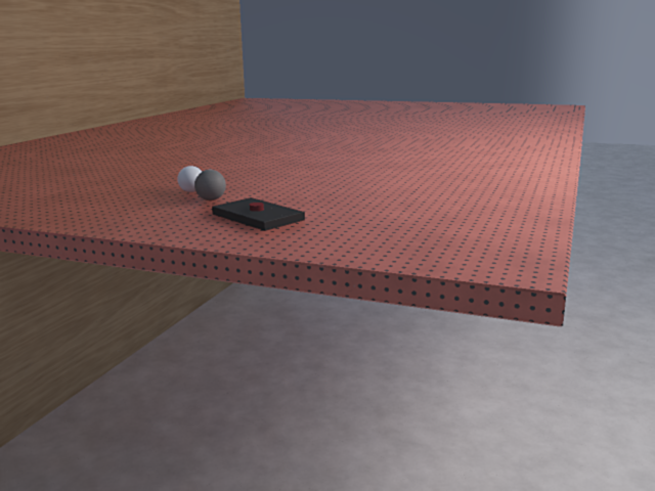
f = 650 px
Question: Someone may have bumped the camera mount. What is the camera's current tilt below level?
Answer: 18 deg.

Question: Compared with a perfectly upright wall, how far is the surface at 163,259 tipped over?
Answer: 0 deg.

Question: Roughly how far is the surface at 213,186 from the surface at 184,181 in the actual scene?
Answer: 0.067 m.

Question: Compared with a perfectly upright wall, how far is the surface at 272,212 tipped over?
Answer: 90 deg.

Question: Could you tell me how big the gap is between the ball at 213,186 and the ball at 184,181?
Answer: 0.021 m.

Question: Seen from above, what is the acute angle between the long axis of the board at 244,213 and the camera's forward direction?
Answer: 44 deg.

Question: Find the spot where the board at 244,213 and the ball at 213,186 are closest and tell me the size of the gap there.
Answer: 0.039 m.

